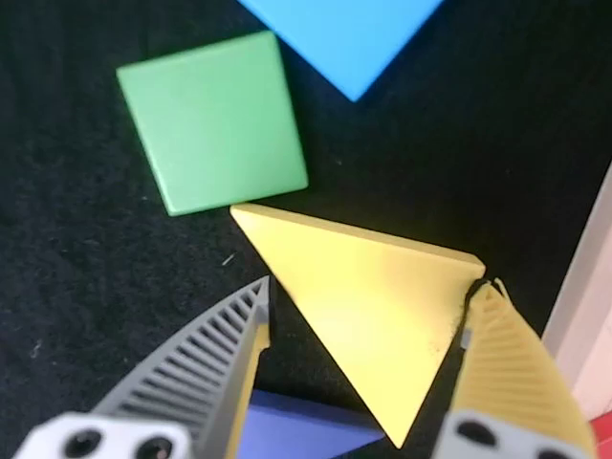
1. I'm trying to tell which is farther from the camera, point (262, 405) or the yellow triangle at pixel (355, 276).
Point (262, 405).
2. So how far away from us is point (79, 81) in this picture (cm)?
10.4 cm.
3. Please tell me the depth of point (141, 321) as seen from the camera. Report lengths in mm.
132 mm.
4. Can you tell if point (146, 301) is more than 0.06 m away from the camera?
Yep.
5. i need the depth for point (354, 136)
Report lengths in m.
0.109 m.
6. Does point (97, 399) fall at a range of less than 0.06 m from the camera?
Nope.
